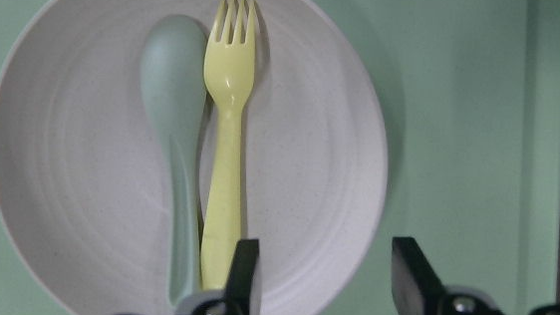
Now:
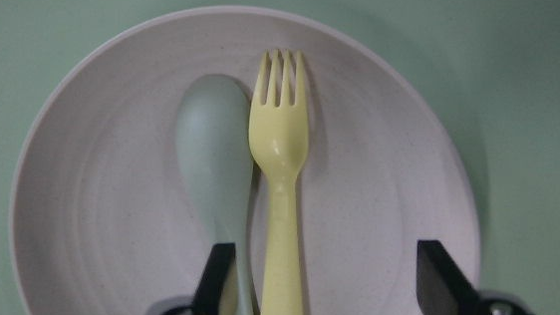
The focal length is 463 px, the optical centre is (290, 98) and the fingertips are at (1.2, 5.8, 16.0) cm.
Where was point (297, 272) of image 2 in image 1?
[238, 190]
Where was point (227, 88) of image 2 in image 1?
[188, 27]
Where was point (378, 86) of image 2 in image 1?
[317, 33]
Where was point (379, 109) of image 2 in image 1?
[317, 55]
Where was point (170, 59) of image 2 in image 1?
out of view
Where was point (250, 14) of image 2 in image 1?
out of view
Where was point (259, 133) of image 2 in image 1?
[213, 67]
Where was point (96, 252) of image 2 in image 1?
[63, 166]
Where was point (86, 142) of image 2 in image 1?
[60, 66]
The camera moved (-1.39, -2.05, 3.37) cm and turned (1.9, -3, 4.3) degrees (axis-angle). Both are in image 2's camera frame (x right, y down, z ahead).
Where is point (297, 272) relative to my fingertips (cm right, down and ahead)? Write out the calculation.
Same point in image 1: (238, 190)
Lens distortion: small
With the camera's turn undone = (238, 190) rotated by (-1.9, 3, -4.3) degrees = (270, 208)
Shift in y = 208 - 272 = -64 px
Pixels from centre = 208 - 98 = 110 px
Depth = (focal length * move down - pixels from centre * move ahead) / shift = (463 * (-2.05) - 110 * 3.37) / (-64) = (-949.15 - 370.7) / (-64) = -1319.85 / (-64) = 20.6 cm
Right of the camera = (x - centre x) * depth / focal length = (297 - 290) * 20.6 / 463 = 0.3 cm
Down from the camera = (y - centre y) * depth / focal length = (272 - 98) * 20.6 / 463 = 7.7 cm
From the fingertips = (right, down, depth) - fingertips = (0.3, 7.7, 20.6) - (1.2, 5.8, 16.0) = (-0.9, 1.9, 4.6) cm
Between the fingers? no
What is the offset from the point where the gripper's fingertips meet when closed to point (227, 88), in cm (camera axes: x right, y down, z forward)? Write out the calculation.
Same point in image 1: (188, 27)
Lens distortion: small
With the camera's turn undone = (188, 27) rotated by (-1.9, 3, -4.3) degrees = (209, 50)
Shift in y = 50 - 88 = -38 px
Pixels from centre = 50 - 98 = -48 px
Depth = (focal length * move down - pixels from centre * move ahead) / shift = (463 * (-2.05) - (-48) * 3.37) / (-38) = (-949.15 - (-161.76)) / (-38) = -787.39 / (-38) = 20.7 cm
Right of the camera = (x - centre x) * depth / focal length = (227 - 290) * 20.7 / 463 = -2.8 cm
Down from the camera = (y - centre y) * depth / focal length = (88 - 98) * 20.7 / 463 = -0.4 cm
From the fingertips = (right, down, depth) - fingertips = (-2.8, -0.4, 20.7) - (1.2, 5.8, 16.0) = (-4.0, -6.2, 4.7) cm
Between the fingers? no
